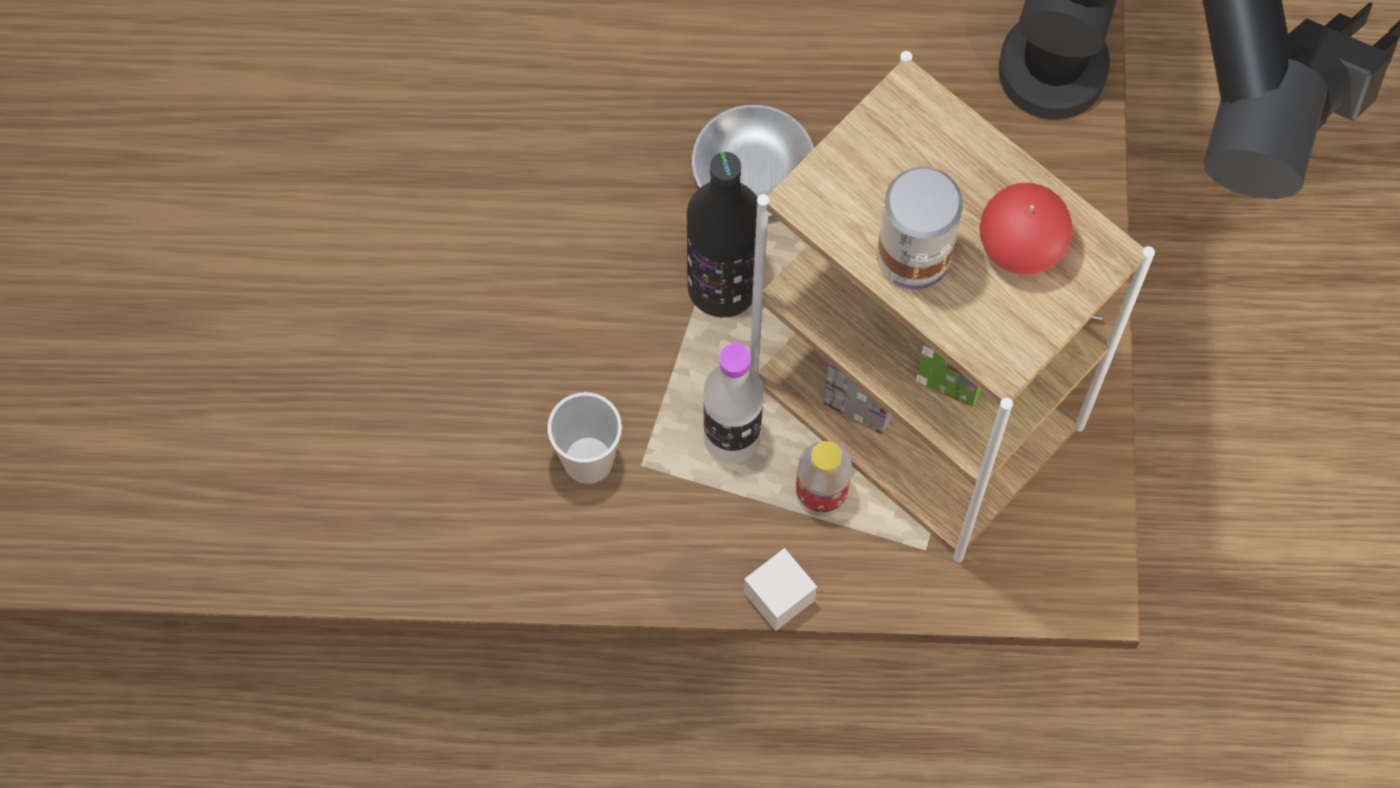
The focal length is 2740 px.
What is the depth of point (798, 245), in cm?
293.1
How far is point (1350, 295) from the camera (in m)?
3.58
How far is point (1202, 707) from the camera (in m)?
3.39
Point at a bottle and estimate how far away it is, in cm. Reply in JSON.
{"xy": [722, 241], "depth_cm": 272.0}
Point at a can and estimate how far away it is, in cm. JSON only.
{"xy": [919, 227], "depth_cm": 229.6}
